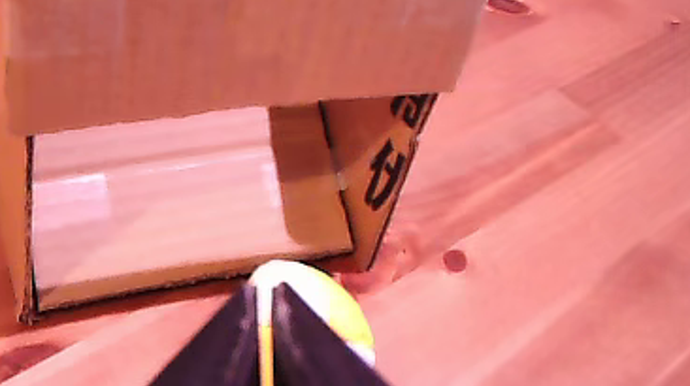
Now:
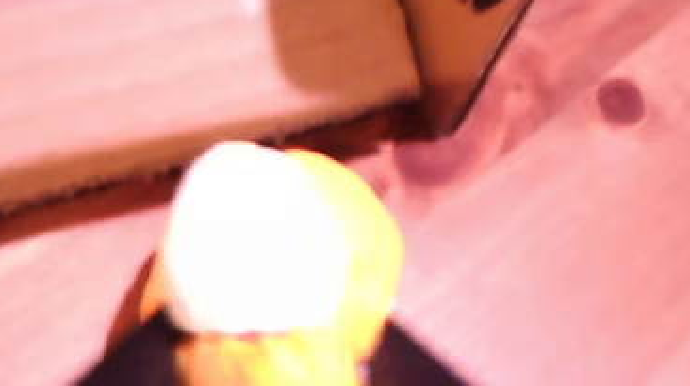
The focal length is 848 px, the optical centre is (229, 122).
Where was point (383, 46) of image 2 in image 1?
[336, 225]
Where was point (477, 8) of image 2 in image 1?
[373, 208]
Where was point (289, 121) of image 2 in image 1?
[292, 256]
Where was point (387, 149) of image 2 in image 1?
[337, 275]
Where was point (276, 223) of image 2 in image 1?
[284, 277]
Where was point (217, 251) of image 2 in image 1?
[263, 286]
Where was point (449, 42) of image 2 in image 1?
[364, 224]
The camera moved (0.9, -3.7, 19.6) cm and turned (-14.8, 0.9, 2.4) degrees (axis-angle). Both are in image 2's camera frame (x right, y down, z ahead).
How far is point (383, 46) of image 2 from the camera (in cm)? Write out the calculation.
Same point in image 1: (336, 225)
Lens distortion: small
Corrected for the turn = (336, 225) rotated by (14.8, -0.9, -2.4) degrees = (322, 0)
Shift in x = 322 − 383 = -61 px
Pixels from centre = 322 − 229 = 93 px
Depth = (focal length × move right − pixels from centre × move ahead) / shift = (848 × 0.9 − 93 × 19.6) / (-61) = (763.2 − 1822.8) / (-61) = -1059.6 / (-61) = 17.4 cm
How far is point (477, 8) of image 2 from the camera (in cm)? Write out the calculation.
Same point in image 1: (373, 208)
Lens distortion: small
Corrected for the turn = (373, 208) rotated by (14.8, -0.9, -2.4) degrees = (359, -18)
Shift in x = 359 − 477 = -118 px
Pixels from centre = 359 − 229 = 130 px
Depth = (focal length × move right − pixels from centre × move ahead) / shift = (848 × 0.9 − 130 × 19.6) / (-118) = (763.2 − 2548) / (-118) = -1784.8 / (-118) = 15.1 cm
